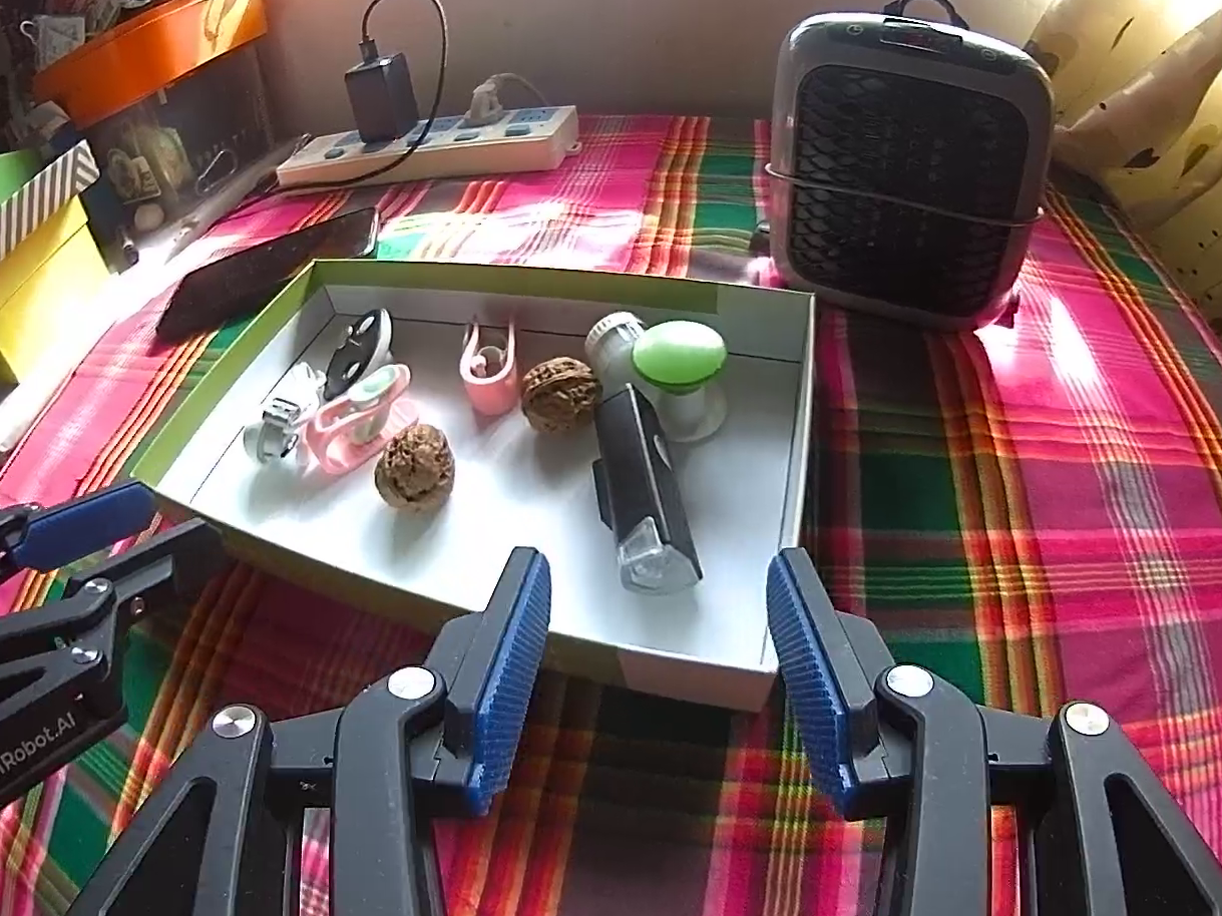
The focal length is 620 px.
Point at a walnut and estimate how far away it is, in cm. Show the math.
Pixel: (559, 390)
Endpoints: (560, 357), (560, 431)
Apparent size = 431 - 357 = 74 px
Physical size ~ 2.7 cm
Distance from the camera = focal length * physical size / apparent size = 620 * 2.7 / 74 = 22.6 cm
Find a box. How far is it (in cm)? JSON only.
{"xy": [326, 534], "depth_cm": 20.0}
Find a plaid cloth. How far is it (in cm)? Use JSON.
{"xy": [1056, 507], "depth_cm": 19.4}
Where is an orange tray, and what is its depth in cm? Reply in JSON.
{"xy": [220, 14], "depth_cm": 38.3}
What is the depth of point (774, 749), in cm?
14.7
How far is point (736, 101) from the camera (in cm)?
50.2
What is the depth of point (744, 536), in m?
0.194
